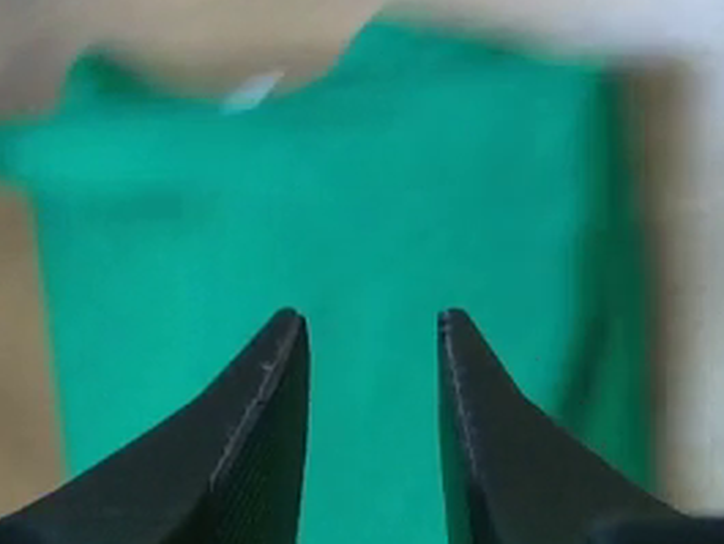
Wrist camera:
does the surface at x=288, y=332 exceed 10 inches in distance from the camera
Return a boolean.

False

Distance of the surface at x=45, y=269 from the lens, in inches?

Around 16.4 inches

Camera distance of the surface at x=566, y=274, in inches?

Around 9.8 inches

